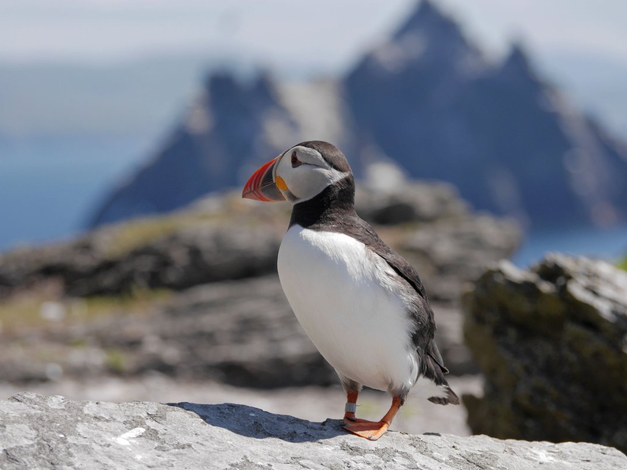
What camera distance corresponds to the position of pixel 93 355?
14589mm

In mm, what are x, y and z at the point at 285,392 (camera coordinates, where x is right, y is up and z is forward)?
(-631, -3597, 14555)

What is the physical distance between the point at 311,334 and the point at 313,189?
1.19m

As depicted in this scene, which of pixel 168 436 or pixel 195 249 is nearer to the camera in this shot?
pixel 168 436

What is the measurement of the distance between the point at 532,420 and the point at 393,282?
3861 mm

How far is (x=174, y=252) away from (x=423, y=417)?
8.43m

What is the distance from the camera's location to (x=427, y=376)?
5.55 m

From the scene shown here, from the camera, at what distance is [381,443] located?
4801mm

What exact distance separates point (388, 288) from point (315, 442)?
4.16 ft

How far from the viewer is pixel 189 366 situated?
14708 millimetres

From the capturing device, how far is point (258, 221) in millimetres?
20460

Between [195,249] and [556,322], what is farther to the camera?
[195,249]

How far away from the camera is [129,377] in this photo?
14.3 m

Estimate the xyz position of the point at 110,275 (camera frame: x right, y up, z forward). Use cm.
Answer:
(-580, -117, 1818)

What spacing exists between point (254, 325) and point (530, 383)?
8.75 meters

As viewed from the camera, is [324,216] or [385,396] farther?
[385,396]

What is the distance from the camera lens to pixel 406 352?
510 cm

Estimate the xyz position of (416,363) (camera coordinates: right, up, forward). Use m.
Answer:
(0.85, -1.06, 5.27)

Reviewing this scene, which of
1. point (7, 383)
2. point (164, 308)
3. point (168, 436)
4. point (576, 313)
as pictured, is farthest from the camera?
point (164, 308)

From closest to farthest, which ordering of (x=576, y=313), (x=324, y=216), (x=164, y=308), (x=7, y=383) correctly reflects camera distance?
(x=324, y=216), (x=576, y=313), (x=7, y=383), (x=164, y=308)

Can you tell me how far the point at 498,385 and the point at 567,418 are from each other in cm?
106

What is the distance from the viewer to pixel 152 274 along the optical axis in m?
17.8

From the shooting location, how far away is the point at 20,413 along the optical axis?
3996 mm
